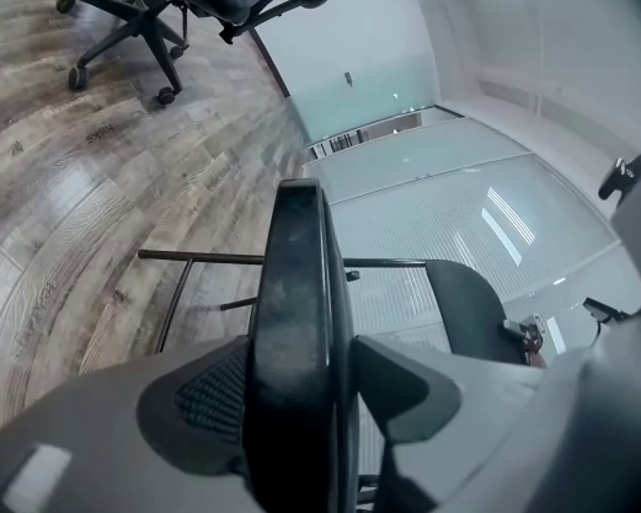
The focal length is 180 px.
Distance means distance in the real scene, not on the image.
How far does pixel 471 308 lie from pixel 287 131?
260.2 cm

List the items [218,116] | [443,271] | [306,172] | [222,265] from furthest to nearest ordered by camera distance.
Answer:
[306,172], [218,116], [222,265], [443,271]

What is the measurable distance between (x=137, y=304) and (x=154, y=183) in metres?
0.390

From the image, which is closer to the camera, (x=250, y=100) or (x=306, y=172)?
(x=250, y=100)

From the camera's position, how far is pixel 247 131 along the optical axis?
44.65 inches

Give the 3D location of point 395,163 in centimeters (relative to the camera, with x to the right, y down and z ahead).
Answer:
(77.0, -93.6, 170.2)

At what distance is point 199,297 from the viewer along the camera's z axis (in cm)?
56.7

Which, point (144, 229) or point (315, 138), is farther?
point (315, 138)

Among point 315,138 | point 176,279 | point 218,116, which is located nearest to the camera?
point 176,279

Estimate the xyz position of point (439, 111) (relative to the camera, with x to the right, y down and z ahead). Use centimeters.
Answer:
(207.0, -241.4, 237.5)

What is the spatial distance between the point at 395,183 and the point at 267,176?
3.520ft

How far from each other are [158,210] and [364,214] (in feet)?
4.300

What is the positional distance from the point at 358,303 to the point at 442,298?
2.175ft

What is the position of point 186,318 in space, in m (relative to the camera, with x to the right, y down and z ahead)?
(-0.424, 0.202, 0.494)

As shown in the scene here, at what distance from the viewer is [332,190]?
1.814 m

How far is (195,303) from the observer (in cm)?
54.0

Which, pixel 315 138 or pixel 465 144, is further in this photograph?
pixel 315 138

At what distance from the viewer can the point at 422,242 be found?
1075 mm

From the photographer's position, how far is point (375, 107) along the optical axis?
2585mm

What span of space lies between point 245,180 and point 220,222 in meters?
0.392

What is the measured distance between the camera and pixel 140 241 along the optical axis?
0.393m

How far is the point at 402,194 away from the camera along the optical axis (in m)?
1.395

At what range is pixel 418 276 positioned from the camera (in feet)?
3.151
